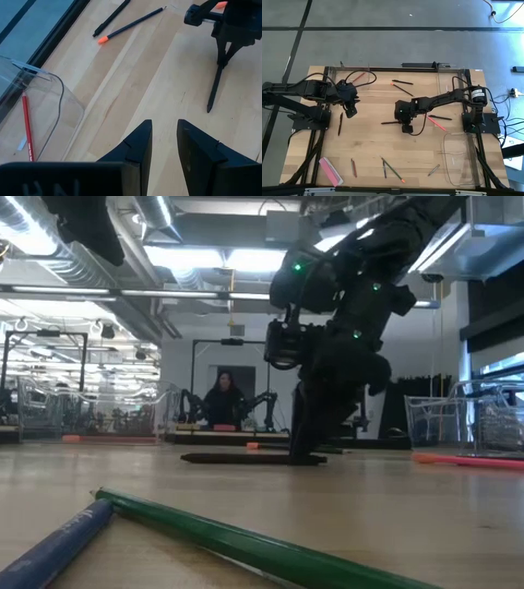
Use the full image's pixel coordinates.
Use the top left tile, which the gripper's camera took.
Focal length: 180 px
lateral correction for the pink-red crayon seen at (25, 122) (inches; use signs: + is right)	-10.1
